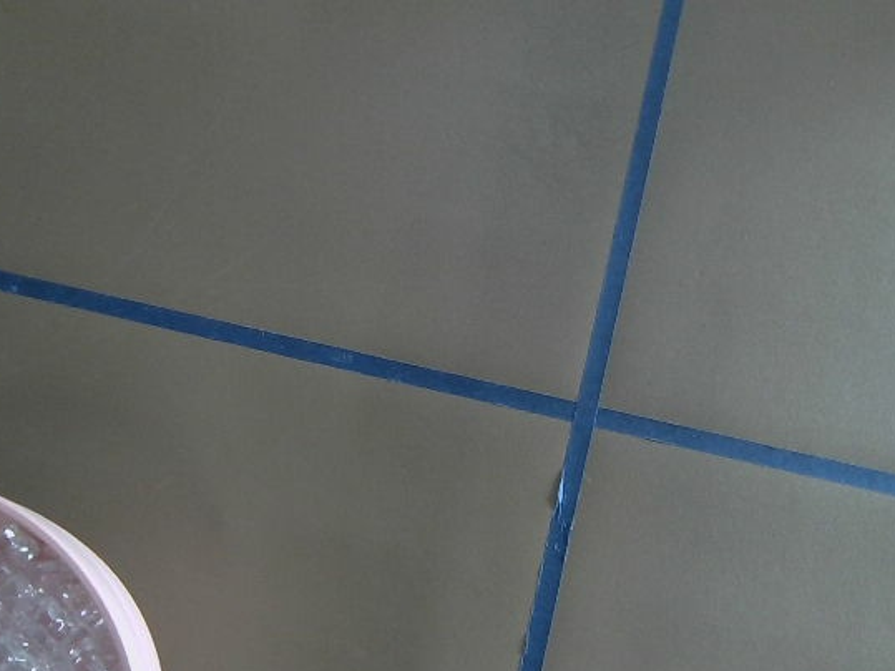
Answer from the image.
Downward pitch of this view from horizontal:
77 deg
